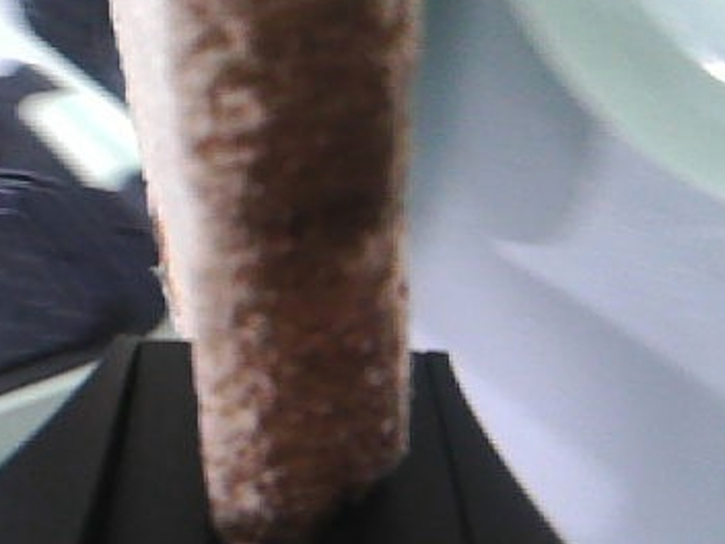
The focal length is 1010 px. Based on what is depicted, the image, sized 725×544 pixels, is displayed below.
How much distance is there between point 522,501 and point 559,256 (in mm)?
189

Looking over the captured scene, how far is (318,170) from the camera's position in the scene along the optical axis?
2.78 inches

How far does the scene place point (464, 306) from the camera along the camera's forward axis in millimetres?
309

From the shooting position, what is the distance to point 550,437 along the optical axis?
11.38 inches

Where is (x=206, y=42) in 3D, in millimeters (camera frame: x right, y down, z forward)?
(-10, -15, 65)

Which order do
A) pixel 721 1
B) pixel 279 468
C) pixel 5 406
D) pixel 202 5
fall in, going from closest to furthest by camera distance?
pixel 202 5 → pixel 279 468 → pixel 721 1 → pixel 5 406

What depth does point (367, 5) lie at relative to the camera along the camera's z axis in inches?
2.58

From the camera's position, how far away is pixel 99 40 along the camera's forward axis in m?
0.362

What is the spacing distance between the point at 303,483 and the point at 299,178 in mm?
28

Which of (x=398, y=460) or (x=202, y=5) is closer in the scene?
(x=202, y=5)

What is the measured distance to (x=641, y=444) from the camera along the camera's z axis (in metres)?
0.262

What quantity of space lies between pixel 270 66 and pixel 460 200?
0.782 ft

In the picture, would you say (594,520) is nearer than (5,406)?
No

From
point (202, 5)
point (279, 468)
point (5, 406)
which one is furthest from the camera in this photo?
point (5, 406)

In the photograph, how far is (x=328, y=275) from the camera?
0.075 meters

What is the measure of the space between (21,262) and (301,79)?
0.250m

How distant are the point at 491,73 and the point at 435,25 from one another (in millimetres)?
27

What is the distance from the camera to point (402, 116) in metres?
0.072

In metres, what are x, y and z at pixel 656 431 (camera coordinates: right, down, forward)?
(0.071, 0.038, 0.257)

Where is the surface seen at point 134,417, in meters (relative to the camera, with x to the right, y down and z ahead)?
(-0.022, 0.014, 0.100)

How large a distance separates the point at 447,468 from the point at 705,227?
6.28 inches

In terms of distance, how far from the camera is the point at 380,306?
7.9 centimetres

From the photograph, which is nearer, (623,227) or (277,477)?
(277,477)
